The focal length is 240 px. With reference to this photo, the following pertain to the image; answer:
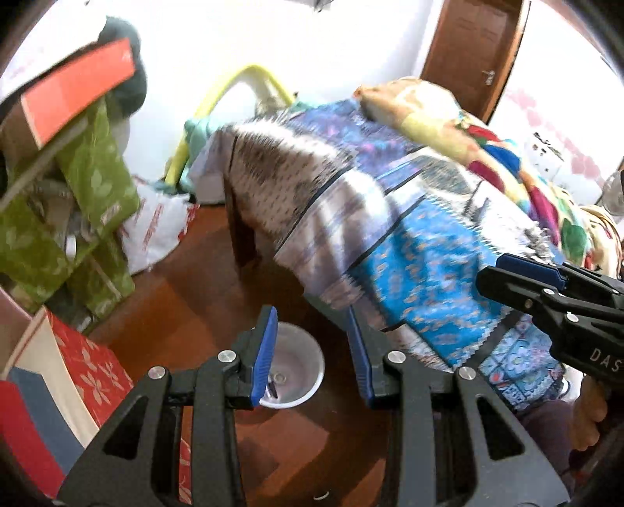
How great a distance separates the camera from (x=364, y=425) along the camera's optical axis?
20.69 inches

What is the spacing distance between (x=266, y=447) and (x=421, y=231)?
24.54 inches

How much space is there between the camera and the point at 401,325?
1.084ft

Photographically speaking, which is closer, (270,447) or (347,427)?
(270,447)

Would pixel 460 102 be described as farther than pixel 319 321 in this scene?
Yes

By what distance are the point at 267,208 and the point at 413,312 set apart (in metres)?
0.30

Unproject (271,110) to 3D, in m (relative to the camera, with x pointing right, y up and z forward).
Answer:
(-0.224, 0.763, 1.128)

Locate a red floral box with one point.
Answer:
[94, 371]

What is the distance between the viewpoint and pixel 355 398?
0.57m

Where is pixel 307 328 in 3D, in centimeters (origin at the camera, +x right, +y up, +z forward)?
(-1.6, -22.8, 68.9)

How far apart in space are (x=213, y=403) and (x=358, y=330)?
0.208 feet

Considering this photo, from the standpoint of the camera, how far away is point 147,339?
22.26 inches

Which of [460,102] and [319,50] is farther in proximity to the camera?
[460,102]

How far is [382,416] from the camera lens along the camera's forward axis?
1.782 feet

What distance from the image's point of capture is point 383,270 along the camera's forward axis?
0.34 m

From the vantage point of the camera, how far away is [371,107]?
2.142 ft

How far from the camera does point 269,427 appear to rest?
0.49 meters

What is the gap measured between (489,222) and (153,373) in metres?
0.53
